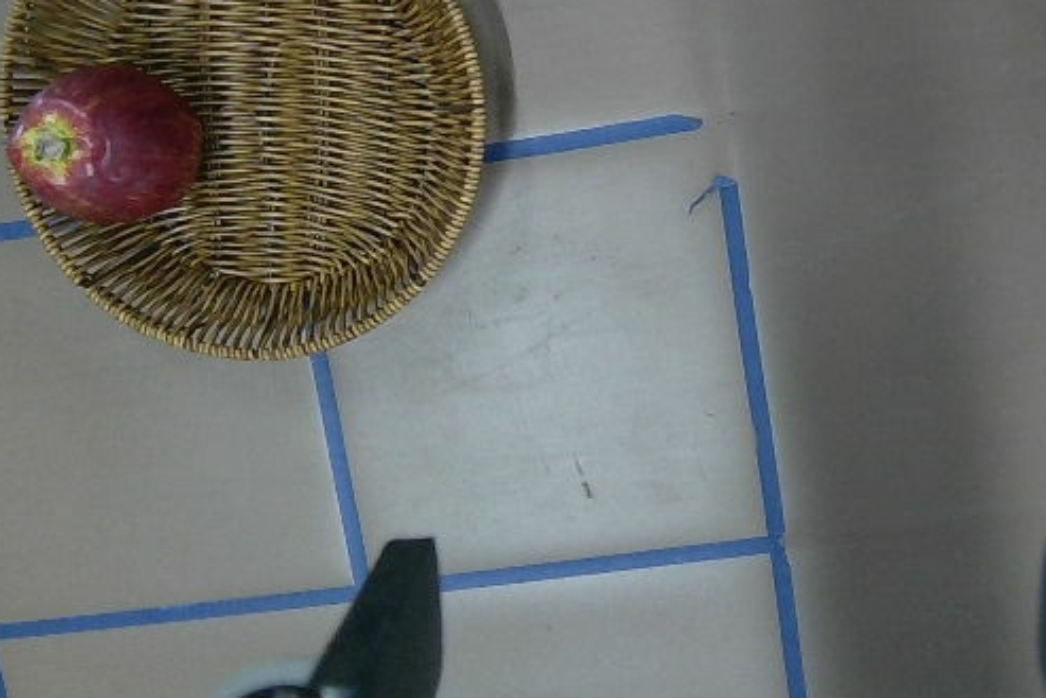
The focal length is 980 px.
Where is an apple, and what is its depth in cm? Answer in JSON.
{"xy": [107, 143], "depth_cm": 45.6}
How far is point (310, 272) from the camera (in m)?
0.527
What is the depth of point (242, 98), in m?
0.517
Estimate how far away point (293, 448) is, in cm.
54.6
